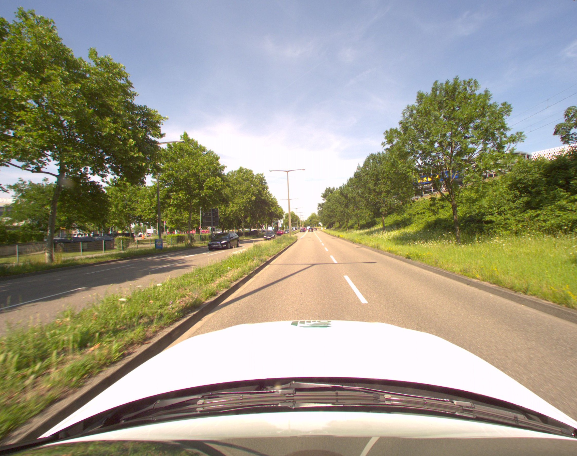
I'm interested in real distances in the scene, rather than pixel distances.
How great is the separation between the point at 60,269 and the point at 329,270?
14004 millimetres

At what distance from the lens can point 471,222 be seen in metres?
16.0

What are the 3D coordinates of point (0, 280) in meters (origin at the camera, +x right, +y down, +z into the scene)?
(-11.87, 2.14, 11.25)

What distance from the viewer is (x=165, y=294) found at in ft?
16.6

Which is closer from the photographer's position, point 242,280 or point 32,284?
point 242,280

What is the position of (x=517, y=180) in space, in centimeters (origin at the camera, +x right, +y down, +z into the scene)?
(1486, -301, 1481)

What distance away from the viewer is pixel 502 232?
1246 centimetres

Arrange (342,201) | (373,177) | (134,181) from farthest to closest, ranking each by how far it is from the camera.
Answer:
1. (342,201)
2. (373,177)
3. (134,181)

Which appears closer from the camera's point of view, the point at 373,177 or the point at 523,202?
the point at 523,202

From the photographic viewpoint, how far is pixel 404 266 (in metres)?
9.32

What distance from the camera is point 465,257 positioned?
28.8ft

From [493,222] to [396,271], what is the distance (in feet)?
39.1

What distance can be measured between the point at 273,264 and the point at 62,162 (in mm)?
14832

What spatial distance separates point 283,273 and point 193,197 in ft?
73.9

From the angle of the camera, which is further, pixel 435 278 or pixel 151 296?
pixel 435 278

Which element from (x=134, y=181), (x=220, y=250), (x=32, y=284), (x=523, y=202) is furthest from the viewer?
(x=220, y=250)

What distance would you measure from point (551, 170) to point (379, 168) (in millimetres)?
10817

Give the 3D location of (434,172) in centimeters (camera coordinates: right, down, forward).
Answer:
(916, -346, 1472)

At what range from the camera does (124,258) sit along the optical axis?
1811 cm

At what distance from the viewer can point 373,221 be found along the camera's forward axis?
146 feet

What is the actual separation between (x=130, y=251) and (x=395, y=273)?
77.0 ft

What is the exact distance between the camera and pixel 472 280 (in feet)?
19.7

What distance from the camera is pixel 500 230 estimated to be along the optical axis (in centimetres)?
1261
